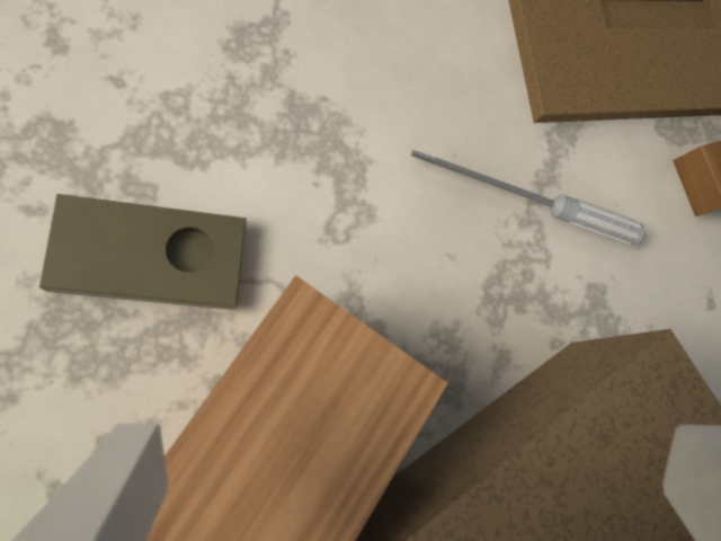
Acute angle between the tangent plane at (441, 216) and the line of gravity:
90 degrees
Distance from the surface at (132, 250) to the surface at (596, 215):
18.7 cm
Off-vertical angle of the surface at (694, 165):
0 degrees
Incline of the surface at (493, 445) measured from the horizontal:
90 degrees
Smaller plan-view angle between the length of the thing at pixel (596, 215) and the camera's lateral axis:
15 degrees
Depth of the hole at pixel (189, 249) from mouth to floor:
0.6 cm
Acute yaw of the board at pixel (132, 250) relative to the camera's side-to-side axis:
4 degrees
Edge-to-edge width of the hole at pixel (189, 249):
1.7 cm
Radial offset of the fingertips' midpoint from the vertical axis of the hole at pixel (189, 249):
7.7 cm
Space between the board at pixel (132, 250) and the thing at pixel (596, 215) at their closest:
7.3 cm
